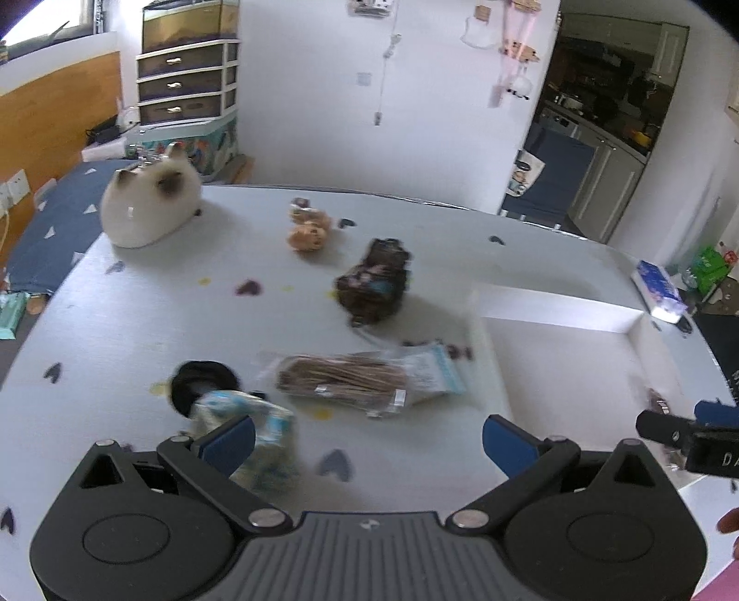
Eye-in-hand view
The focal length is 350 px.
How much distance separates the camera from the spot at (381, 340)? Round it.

14 inches

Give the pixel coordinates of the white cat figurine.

(150, 211)

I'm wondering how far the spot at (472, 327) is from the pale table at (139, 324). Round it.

15 inches

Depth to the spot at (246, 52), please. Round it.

35 inches

